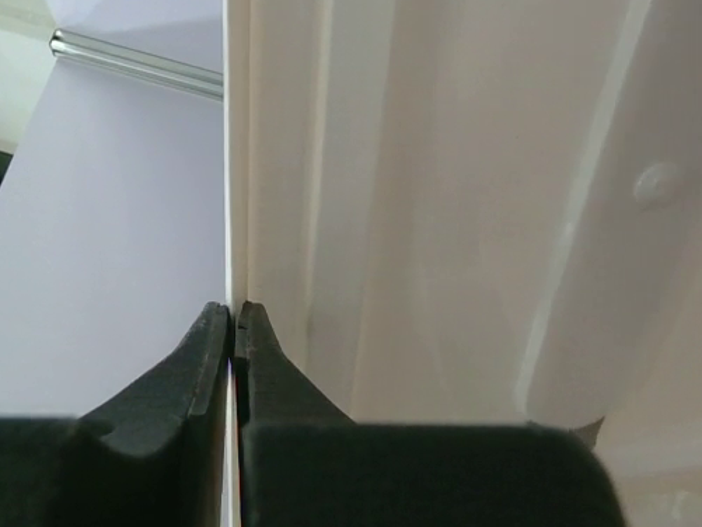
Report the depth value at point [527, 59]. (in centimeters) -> 16.8
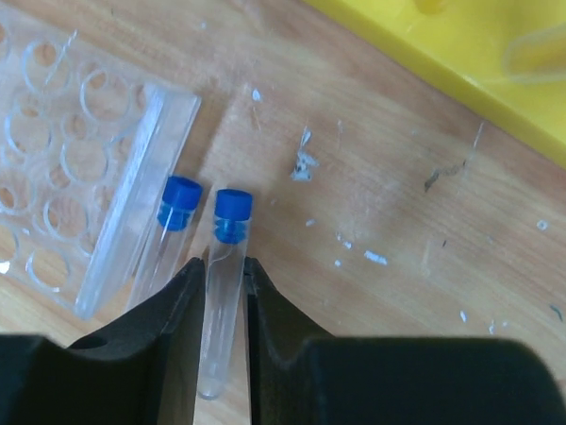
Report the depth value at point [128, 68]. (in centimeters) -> 13.6
